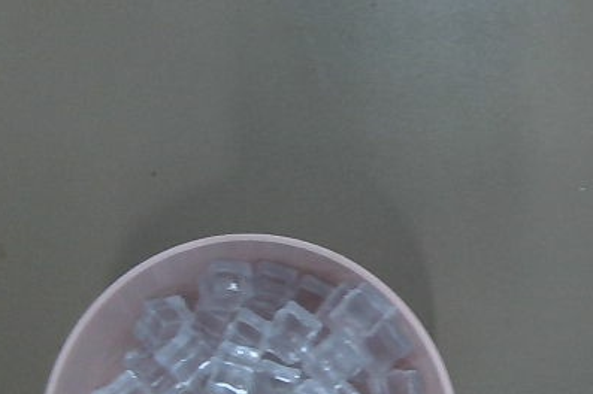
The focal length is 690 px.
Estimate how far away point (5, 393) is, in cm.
42.9
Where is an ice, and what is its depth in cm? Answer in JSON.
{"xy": [292, 330], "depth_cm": 36.2}
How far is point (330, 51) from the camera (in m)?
0.43
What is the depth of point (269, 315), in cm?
37.0
